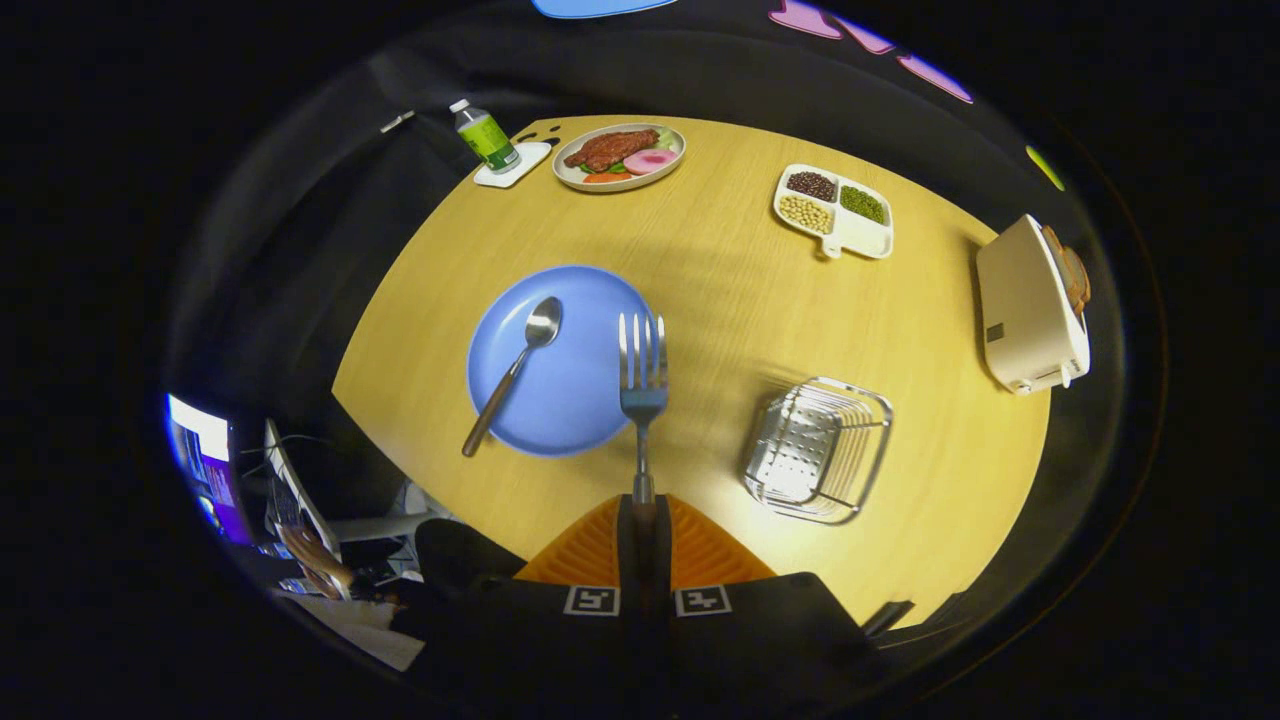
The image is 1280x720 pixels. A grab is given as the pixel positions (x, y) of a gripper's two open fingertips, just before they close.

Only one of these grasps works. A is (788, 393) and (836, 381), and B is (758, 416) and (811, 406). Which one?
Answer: B

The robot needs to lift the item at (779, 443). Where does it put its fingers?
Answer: [[828, 415], [837, 361]]

